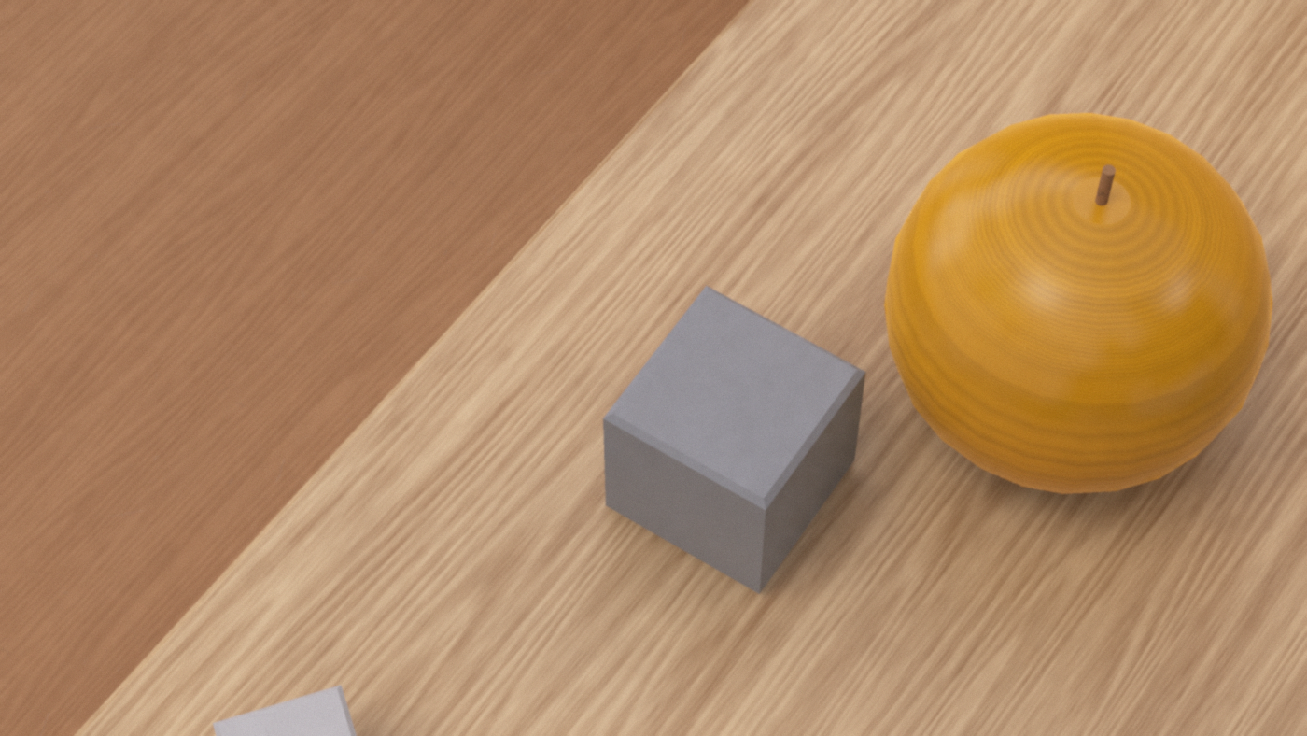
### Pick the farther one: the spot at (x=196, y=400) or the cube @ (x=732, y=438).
the spot at (x=196, y=400)

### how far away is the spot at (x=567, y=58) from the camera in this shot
1.561 m

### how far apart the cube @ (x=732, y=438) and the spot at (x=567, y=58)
1.046 m

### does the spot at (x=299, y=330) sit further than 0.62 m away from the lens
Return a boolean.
true

